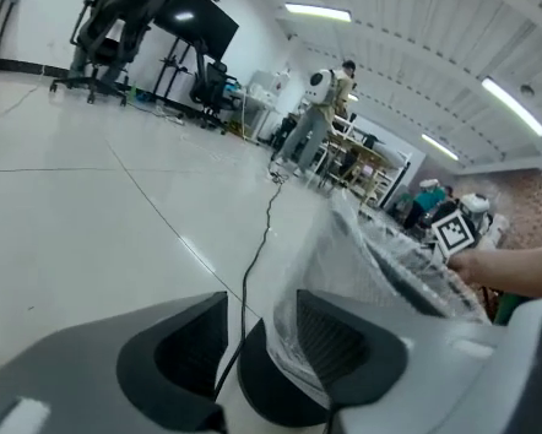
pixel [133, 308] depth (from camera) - 231 mm
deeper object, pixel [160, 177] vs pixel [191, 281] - Pixel [160, 177]
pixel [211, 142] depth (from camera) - 1533 mm
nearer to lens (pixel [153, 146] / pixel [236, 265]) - Pixel [236, 265]
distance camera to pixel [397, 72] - 2826 mm
